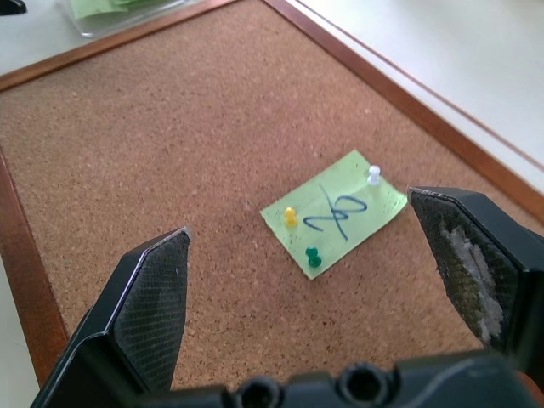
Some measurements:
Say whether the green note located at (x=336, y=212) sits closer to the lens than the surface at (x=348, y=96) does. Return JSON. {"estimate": true}
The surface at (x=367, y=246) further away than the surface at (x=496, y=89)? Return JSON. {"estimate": false}
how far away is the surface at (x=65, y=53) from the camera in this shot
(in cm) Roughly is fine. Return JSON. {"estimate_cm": 29}
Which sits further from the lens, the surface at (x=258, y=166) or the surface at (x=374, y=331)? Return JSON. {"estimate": "surface at (x=258, y=166)"}
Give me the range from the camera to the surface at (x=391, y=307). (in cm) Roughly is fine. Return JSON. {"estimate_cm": 18}
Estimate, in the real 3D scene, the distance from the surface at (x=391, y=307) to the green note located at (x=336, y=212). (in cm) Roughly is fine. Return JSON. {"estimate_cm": 6}
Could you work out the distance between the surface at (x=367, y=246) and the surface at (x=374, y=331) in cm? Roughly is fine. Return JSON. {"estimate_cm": 5}
